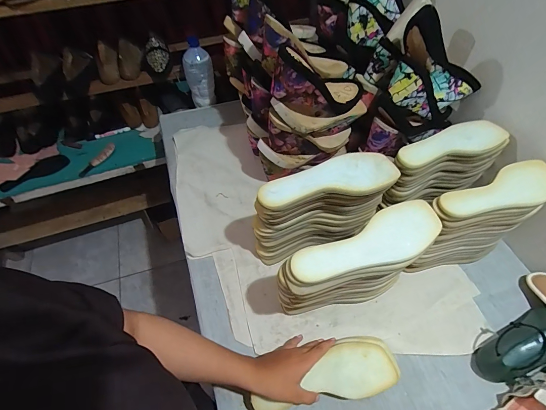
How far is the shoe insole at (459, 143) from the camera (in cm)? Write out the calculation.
Endpoints: (395, 159), (506, 130)
Actual span ~ 22.7 cm
Span in the image = sqrt((506 - 395)**2 + (159 - 130)**2) = 115 px
Focal length ~ 300 px
Depth = focal length * actual span / span in the image = 300 * 22.7 / 115 = 59.2 cm
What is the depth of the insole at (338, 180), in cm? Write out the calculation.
Endpoints: (257, 193), (398, 170)
Actual span ~ 24.1 cm
Span in the image = sqrt((398 - 257)**2 + (193 - 170)**2) = 143 px
Depth = focal length * actual span / span in the image = 300 * 24.1 / 143 = 50.6 cm
